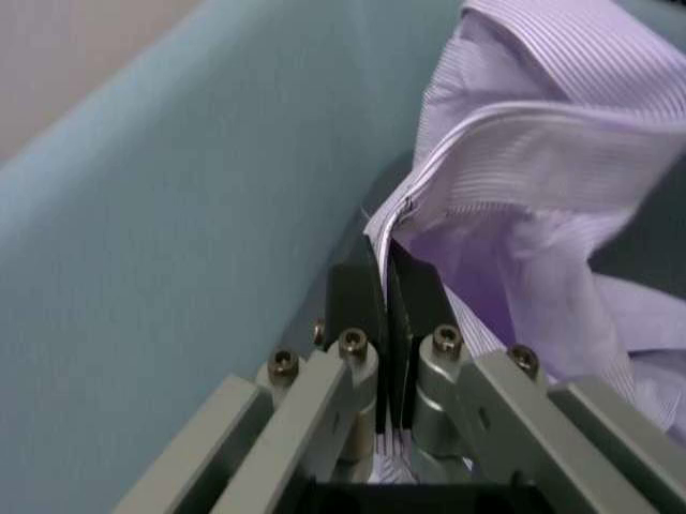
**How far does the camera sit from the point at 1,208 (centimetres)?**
32.4 centimetres.

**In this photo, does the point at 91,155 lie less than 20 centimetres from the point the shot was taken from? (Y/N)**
N.

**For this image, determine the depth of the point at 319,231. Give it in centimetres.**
66.0 centimetres.

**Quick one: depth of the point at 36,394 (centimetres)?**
35.4 centimetres.

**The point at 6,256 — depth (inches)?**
12.8 inches.

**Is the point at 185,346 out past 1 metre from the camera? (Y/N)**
N.

